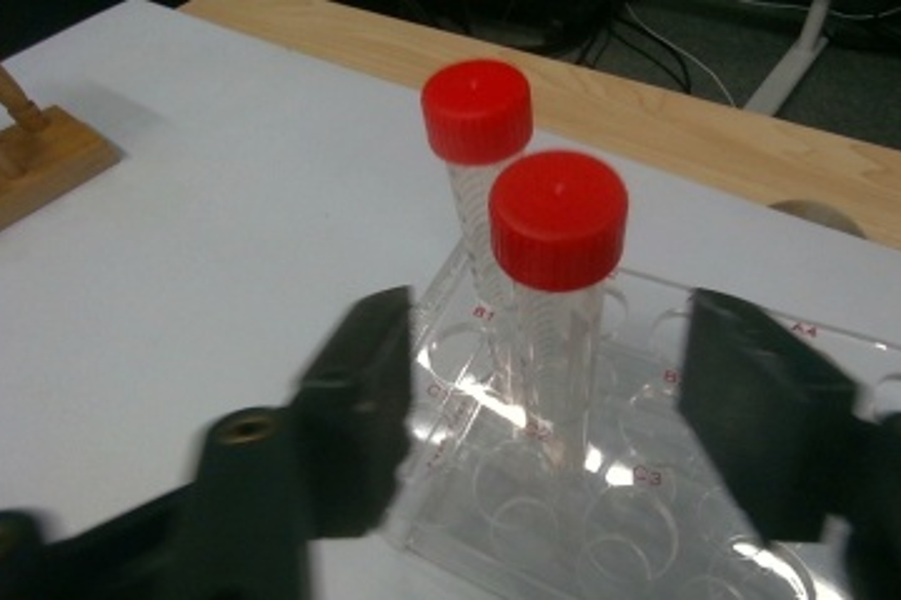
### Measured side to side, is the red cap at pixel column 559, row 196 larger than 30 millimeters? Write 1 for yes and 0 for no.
0

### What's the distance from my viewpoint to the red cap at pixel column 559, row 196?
Looks like 7.8 centimeters.

